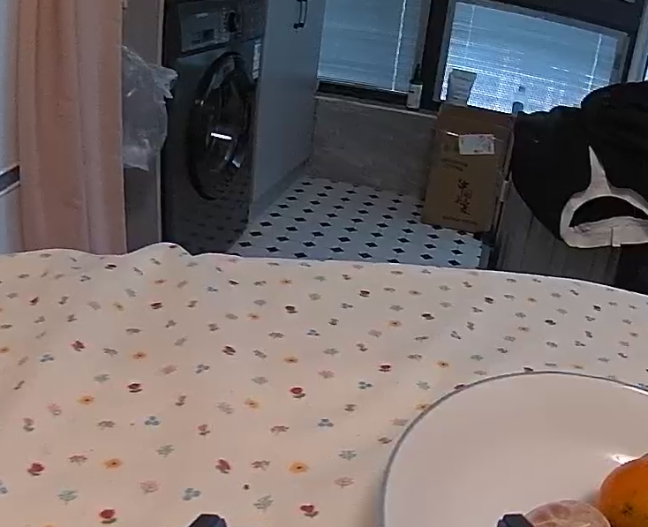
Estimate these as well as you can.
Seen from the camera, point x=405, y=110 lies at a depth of 105.0 in.
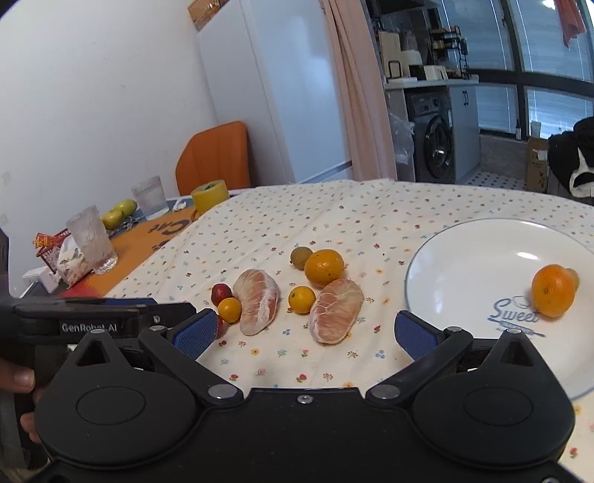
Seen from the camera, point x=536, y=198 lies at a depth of 13.0 in.
